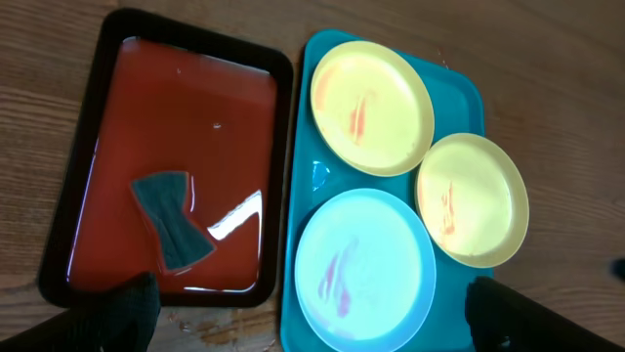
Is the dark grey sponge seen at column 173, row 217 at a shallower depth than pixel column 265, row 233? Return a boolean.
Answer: true
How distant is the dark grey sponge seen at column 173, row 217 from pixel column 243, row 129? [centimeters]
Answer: 12 cm
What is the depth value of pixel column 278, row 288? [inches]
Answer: 13 in
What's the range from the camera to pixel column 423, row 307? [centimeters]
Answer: 39 cm
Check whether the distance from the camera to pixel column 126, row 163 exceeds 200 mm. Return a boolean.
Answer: true
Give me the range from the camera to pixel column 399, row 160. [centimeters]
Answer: 42 cm
